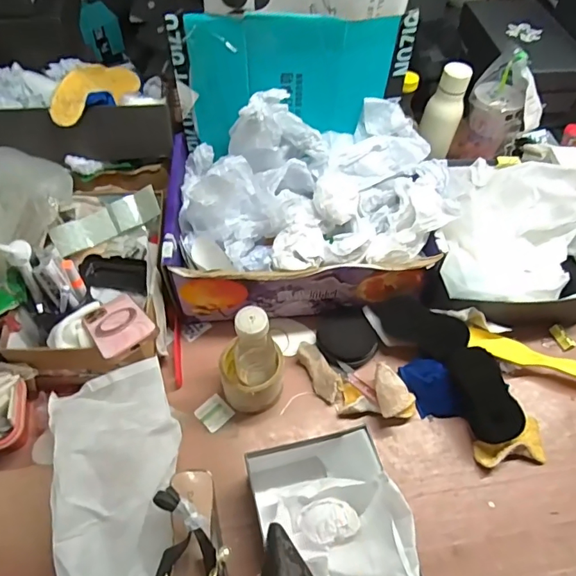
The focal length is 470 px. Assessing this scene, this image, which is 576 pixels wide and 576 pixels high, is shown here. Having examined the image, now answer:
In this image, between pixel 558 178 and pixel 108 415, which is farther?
pixel 558 178

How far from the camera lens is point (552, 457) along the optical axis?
2.121 ft

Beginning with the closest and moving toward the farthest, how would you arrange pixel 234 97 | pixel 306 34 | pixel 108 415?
pixel 108 415 → pixel 306 34 → pixel 234 97

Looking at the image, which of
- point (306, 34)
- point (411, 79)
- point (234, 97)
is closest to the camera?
point (306, 34)

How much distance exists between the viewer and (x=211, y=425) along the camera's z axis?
0.657 metres

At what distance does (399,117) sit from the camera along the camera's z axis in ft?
2.402

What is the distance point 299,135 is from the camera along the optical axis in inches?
28.79

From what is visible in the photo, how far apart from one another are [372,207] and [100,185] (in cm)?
47.4

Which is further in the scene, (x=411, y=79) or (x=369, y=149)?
(x=411, y=79)

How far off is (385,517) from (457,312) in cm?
31.5

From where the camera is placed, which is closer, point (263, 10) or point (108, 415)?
point (108, 415)

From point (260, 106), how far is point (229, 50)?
10.8 cm

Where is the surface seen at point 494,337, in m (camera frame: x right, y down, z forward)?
(0.313, 0.075, 0.706)

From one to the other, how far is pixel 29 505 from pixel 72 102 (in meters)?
0.577

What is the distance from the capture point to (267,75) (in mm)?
712

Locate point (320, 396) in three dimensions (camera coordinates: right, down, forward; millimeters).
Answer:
(48, 159, 684)

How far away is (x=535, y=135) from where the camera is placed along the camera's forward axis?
3.280 feet

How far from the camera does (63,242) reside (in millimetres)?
757

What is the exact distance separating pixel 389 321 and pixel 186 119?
468 millimetres

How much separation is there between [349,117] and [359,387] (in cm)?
43.5

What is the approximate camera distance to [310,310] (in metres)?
0.744

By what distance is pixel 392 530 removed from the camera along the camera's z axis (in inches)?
19.70

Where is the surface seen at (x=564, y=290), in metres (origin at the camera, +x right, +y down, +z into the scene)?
(0.415, 0.003, 0.700)
